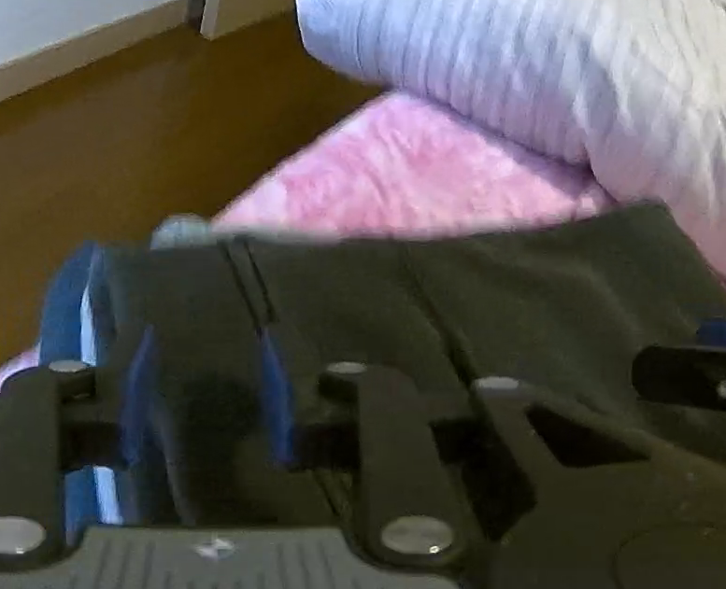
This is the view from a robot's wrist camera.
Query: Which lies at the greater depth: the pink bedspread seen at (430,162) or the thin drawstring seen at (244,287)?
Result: pink bedspread
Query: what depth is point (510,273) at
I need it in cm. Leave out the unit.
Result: 28.0
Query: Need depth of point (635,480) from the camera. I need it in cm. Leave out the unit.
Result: 7.5
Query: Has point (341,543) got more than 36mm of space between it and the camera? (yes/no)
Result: Yes
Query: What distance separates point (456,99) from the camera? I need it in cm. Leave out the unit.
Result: 54.5
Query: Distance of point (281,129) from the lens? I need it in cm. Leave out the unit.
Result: 155.6
